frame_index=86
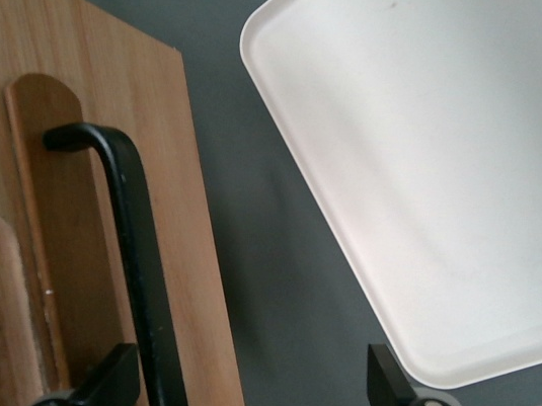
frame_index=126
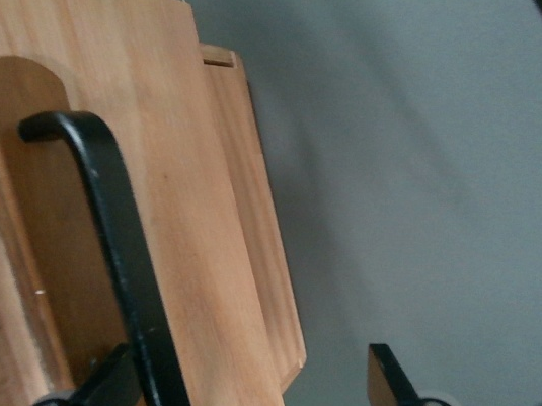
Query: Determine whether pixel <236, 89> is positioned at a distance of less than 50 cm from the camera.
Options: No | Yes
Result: Yes
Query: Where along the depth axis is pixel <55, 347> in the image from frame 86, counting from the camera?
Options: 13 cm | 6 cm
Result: 13 cm
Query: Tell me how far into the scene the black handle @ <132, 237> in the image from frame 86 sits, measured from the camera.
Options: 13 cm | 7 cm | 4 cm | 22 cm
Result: 13 cm
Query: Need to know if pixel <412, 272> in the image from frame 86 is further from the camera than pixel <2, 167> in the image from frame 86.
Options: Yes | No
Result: Yes
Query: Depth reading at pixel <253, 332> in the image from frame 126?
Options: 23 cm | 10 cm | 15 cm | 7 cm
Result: 23 cm
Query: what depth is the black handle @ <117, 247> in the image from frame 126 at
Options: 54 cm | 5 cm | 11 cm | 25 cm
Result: 11 cm
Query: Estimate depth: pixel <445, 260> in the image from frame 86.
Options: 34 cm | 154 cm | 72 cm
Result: 34 cm
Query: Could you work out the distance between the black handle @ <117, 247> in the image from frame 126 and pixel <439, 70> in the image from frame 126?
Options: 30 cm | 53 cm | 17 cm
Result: 30 cm
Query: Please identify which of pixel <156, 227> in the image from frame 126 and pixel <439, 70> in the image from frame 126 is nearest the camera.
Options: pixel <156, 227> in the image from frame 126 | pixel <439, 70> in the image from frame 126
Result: pixel <156, 227> in the image from frame 126
